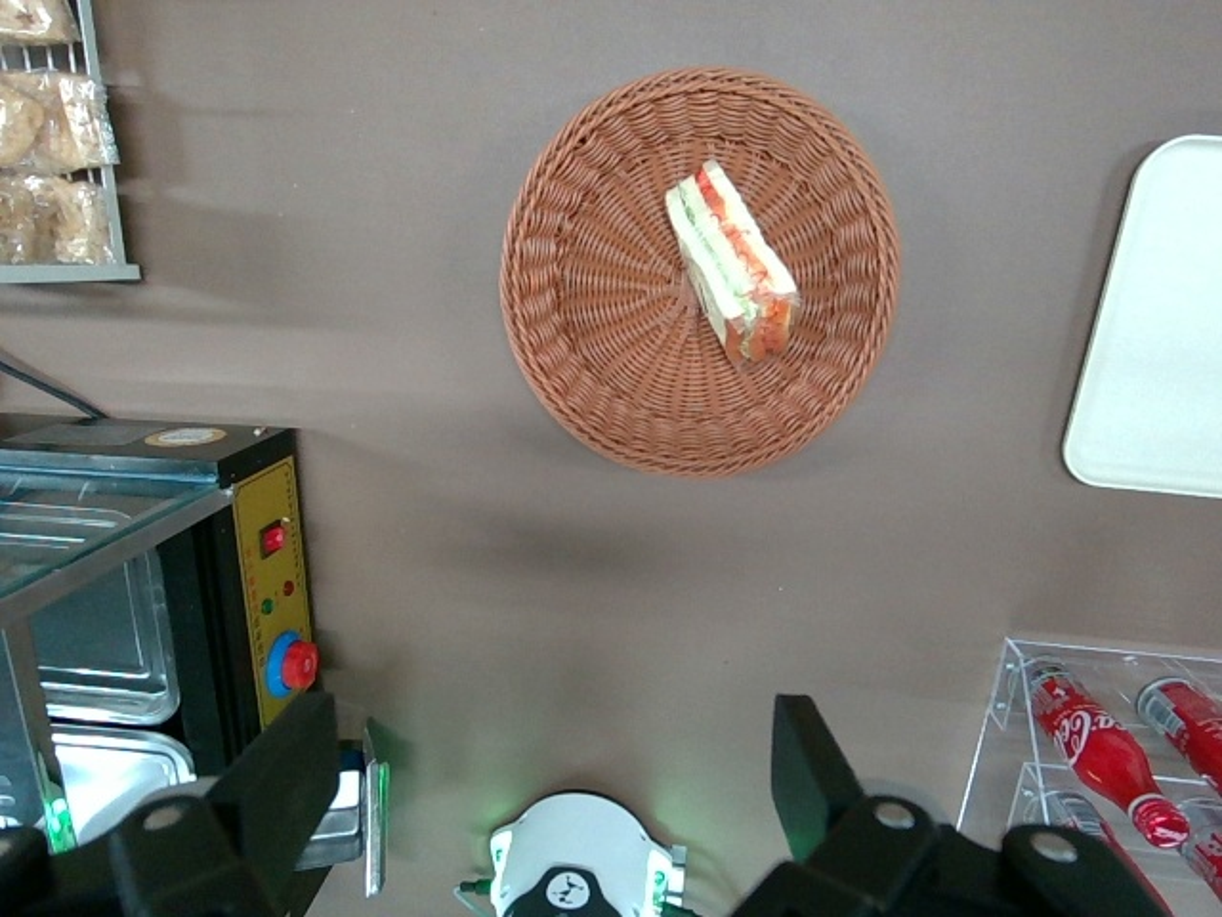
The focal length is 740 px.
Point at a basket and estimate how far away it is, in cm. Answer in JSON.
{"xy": [594, 304], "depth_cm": 60.2}
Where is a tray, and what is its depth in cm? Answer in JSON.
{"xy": [1154, 325], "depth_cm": 57.3}
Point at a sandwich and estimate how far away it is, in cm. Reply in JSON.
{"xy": [734, 264], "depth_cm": 48.8}
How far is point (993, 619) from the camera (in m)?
0.66
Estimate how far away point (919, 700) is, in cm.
68.5
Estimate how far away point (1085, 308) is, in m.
0.58
